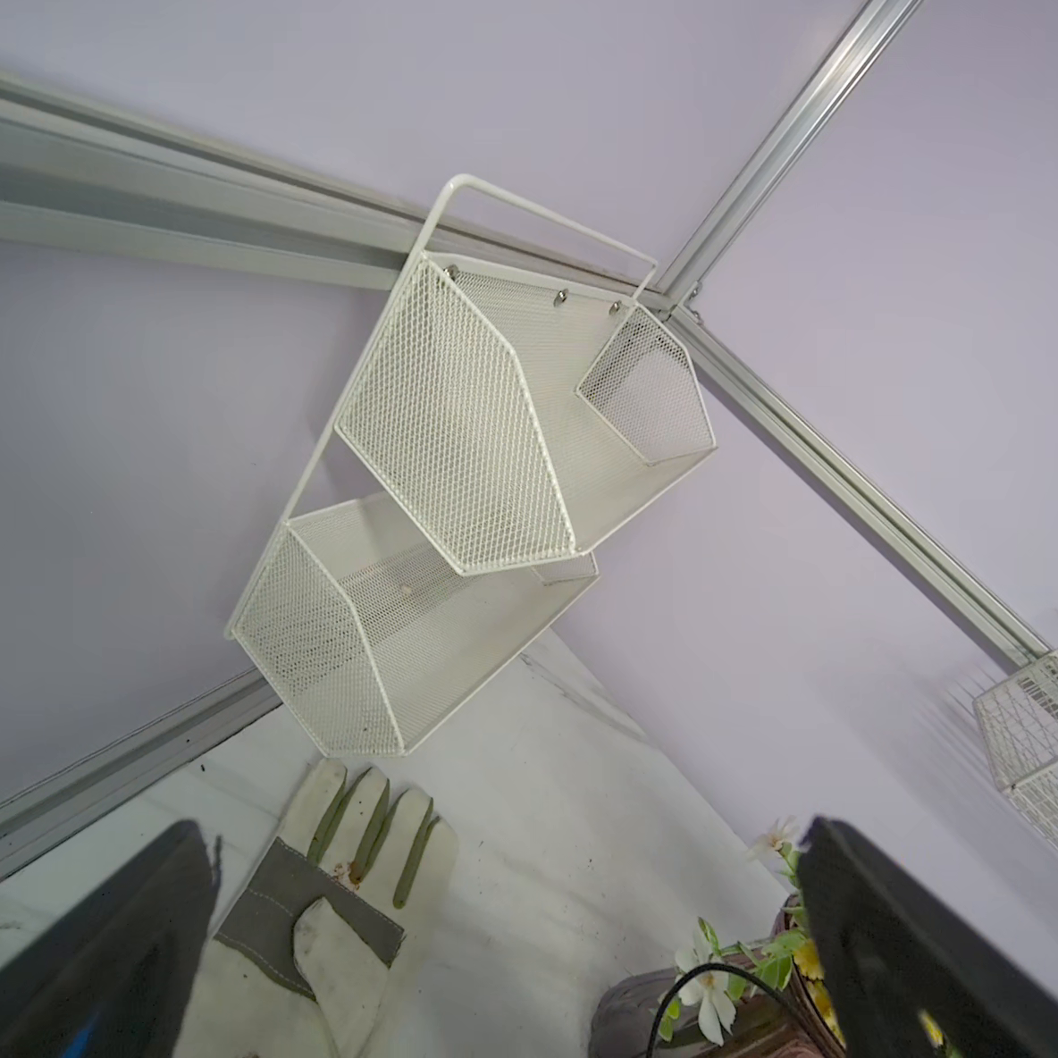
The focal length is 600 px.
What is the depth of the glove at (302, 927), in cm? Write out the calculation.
Real size: about 13.6 cm
Edge pixels: (243, 892), (407, 989)
Size in pixels = sqrt((407 - 243)^2 + (989 - 892)^2) = 191 px
Depth = focal length * real size / size in pixels = 600 * 13.6 / 191 = 42.7 cm
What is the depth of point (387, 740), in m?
0.348
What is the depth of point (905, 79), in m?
0.557
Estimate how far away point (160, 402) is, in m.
0.302
